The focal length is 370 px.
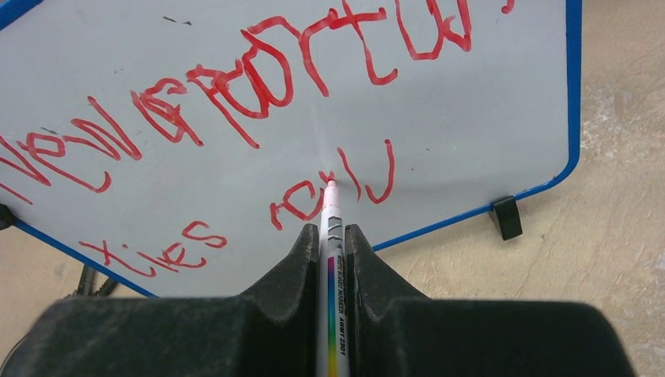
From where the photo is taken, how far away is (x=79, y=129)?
16.7cm

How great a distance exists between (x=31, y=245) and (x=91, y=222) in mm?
286

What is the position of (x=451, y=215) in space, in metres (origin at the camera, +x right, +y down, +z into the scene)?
(0.076, 0.017, 0.233)

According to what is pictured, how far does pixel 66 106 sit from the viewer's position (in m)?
0.16

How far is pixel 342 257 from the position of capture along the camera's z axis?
0.348ft

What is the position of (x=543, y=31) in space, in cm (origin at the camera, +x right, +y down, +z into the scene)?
(8.9, -6.6, 15.3)

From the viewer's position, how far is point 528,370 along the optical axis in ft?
0.10

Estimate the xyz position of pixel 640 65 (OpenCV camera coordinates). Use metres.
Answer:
(0.207, -0.083, 0.242)

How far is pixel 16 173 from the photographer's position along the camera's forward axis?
0.593ft

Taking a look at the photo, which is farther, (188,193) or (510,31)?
(188,193)

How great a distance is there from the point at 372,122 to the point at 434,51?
0.140 feet

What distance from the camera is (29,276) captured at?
0.40 m

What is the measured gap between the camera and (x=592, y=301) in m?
0.22

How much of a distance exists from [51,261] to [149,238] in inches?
10.16

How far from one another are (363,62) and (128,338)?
0.474ft

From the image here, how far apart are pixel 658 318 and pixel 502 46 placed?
18.3cm

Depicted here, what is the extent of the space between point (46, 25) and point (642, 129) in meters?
0.32

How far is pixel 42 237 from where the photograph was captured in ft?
0.70

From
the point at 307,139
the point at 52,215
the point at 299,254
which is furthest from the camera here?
the point at 52,215

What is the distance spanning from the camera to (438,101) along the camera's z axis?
172mm

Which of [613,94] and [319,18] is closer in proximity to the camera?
[319,18]

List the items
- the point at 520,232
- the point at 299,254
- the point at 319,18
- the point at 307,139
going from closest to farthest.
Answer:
1. the point at 299,254
2. the point at 319,18
3. the point at 307,139
4. the point at 520,232
